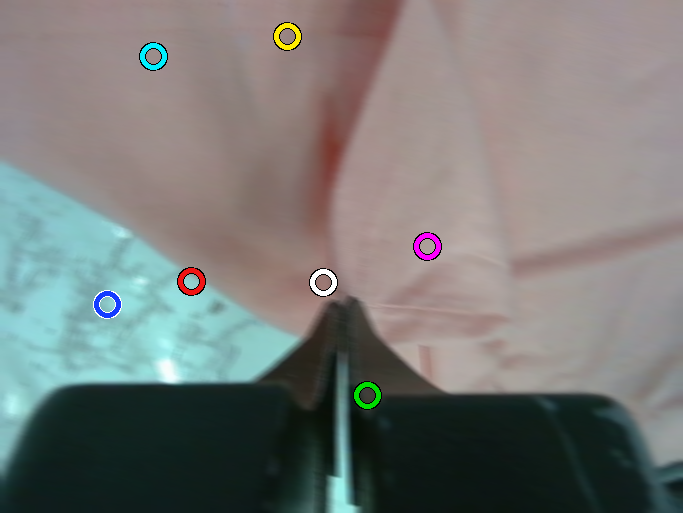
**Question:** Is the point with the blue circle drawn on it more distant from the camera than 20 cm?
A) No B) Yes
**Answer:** A

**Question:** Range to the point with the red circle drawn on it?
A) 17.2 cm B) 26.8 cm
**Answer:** A

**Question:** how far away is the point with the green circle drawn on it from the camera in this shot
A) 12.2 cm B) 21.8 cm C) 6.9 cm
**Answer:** C

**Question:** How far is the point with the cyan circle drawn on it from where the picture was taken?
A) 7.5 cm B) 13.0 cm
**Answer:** B

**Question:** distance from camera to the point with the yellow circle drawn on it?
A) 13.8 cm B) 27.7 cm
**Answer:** A

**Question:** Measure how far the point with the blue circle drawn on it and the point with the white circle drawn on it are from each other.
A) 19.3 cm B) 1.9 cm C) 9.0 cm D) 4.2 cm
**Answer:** C

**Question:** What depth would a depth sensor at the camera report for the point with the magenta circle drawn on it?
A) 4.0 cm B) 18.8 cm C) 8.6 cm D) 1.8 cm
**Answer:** B

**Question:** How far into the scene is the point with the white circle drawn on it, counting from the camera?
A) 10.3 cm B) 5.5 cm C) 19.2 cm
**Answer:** C

